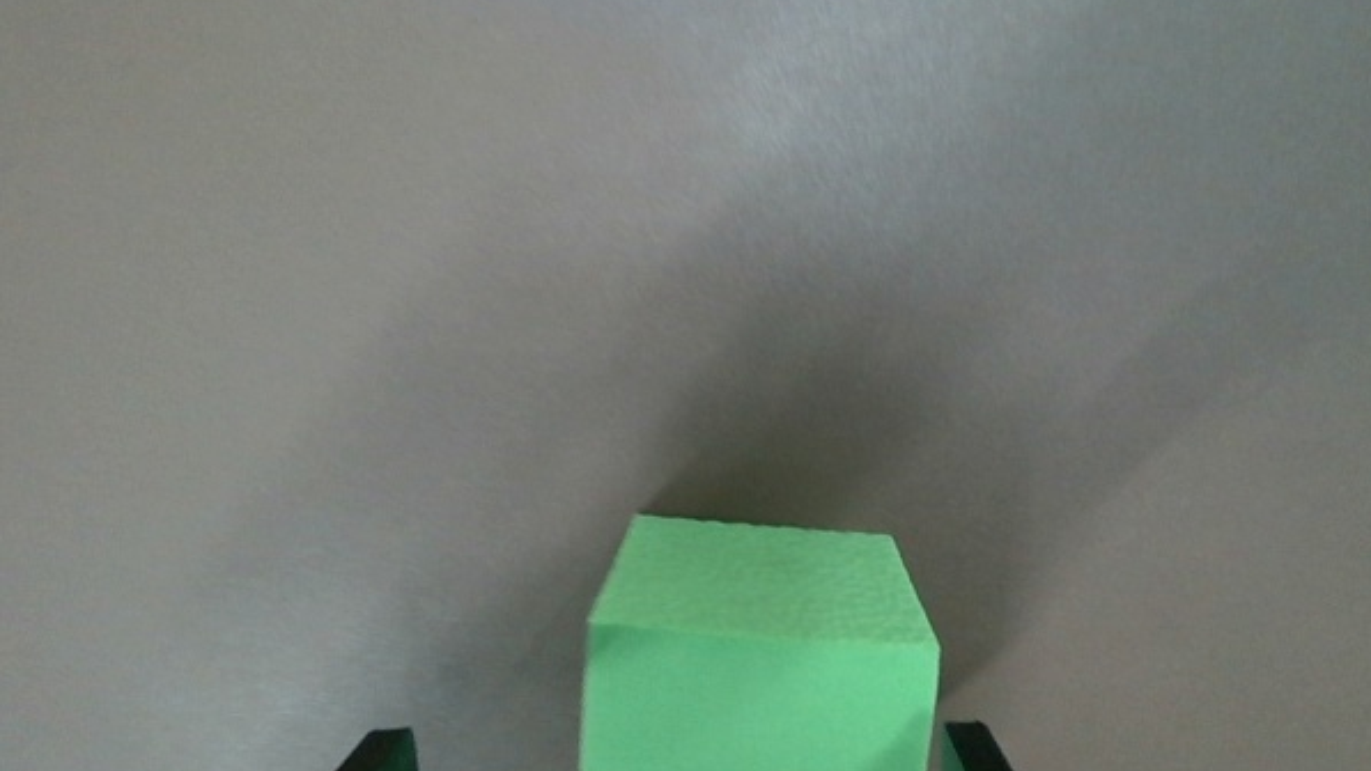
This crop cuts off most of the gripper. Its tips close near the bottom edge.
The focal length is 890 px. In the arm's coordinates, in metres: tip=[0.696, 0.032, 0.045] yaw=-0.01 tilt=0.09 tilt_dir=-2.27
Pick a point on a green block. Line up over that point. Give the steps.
Green block: at (763, 662)
Going straight down, the gripper lands at: (682, 737)
Offset right in the image ≈ 0.015 m
Offset up in the image ≈ 0.017 m
Image right, in the arm's axes = (cos(yaw), sin(yaw)) = (cos(-0.01), sin(-0.01)) = (1.000, -0.010)
Image up, in the arm's axes = (-sin(yaw), cos(yaw)) = (0.010, 1.000)
Move = offset right × image right + offset up × image up = 0.015 × (1.000, -0.010) + 0.017 × (0.010, 1.000) = (0.015, 0.017) m
Goal = tip + move = (0.696, 0.032) + (0.015, 0.017) = (0.711, 0.049) m
Length of the move = √(0.015² + 0.017²) = 0.023 m
Lined up already (within 0.02 m)? 0.023 ≥ 0.02, so no
